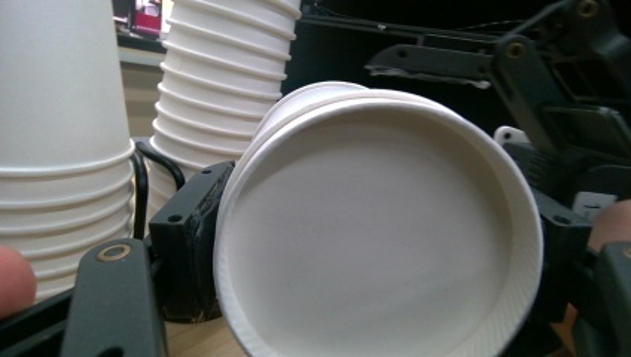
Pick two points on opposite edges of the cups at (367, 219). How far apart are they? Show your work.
Actual size ~ 7.2 cm
Edges: (218, 219), (539, 219)
Size in the image = 539 - 218 = 321 px
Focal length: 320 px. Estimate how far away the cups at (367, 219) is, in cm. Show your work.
Depth = focal length * actual size / size in the image = 320 * 7.2 / 321 = 7.2 cm
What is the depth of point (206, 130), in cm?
20.9
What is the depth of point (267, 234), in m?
0.075
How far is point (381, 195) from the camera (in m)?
0.074
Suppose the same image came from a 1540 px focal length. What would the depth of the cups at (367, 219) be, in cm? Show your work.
Depth = focal length * actual size / size in the image = 1540 * 7.2 / 321 = 34.5 cm
